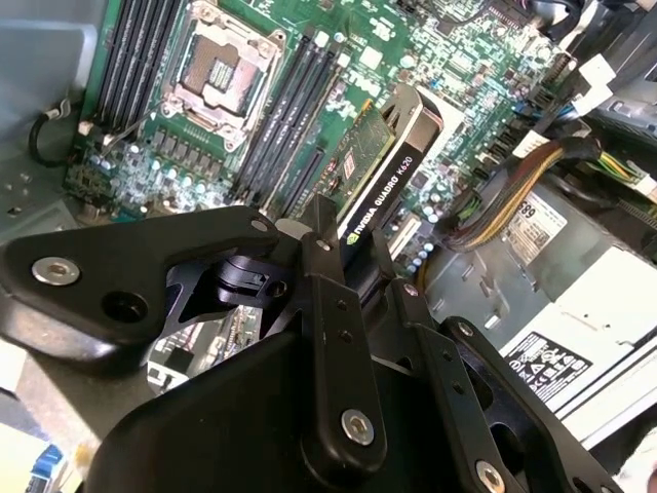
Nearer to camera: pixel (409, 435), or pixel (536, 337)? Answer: pixel (409, 435)
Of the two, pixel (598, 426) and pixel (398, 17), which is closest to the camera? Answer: pixel (398, 17)
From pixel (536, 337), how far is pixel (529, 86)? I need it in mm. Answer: 190mm
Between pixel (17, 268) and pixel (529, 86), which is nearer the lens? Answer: pixel (17, 268)
